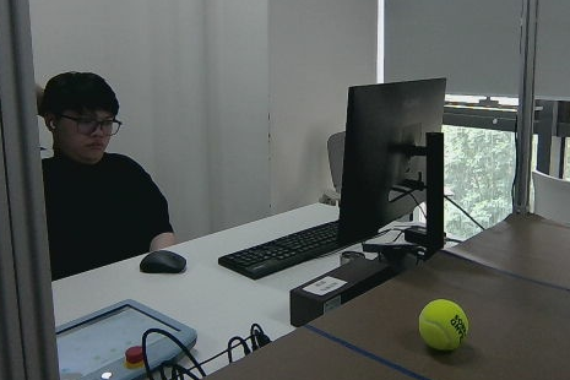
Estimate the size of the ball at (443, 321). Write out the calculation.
Physical span ≈ 6.6 cm
Edge pixels: (443, 299), (443, 349)
Span in the image = 349 - 299 = 50 px
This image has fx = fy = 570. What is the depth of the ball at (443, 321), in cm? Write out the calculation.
Depth = focal length × physical span / span in the image = 570 × 6.6 / 50 = 75.2 cm
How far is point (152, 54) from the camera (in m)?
2.769
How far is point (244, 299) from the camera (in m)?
1.178
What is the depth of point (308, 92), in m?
2.672
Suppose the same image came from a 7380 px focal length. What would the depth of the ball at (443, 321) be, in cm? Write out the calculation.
Depth = focal length × physical span / span in the image = 7380 × 6.6 / 50 = 974.2 cm
